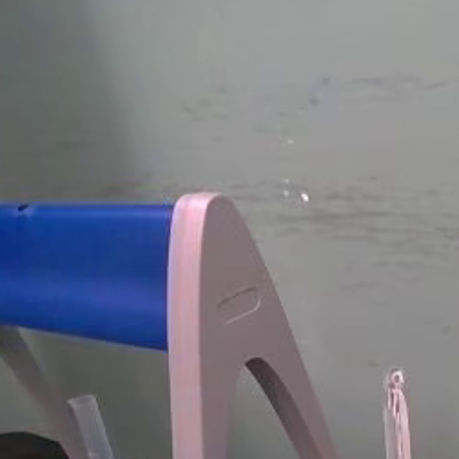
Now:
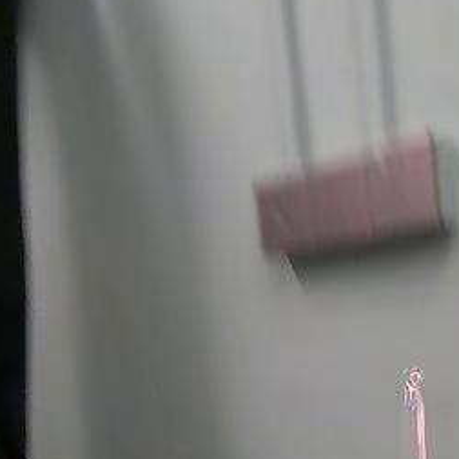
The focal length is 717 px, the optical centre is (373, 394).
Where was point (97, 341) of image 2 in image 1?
out of view
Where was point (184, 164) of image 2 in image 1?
out of view
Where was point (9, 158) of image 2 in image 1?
out of view
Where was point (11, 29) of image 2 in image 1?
out of view
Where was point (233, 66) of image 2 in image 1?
out of view
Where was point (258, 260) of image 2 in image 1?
out of view
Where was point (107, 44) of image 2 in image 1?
out of view
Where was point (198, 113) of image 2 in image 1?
out of view
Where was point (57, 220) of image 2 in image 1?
out of view
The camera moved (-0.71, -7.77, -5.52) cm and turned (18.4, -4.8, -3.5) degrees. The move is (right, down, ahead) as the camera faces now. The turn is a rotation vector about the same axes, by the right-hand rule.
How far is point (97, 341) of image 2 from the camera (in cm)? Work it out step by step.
In image 1: out of view, so can't triangulate
Depth by eye: about 121.9 cm
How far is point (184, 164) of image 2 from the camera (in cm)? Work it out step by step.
In image 1: out of view, so can't triangulate
Depth by eye: about 99.9 cm
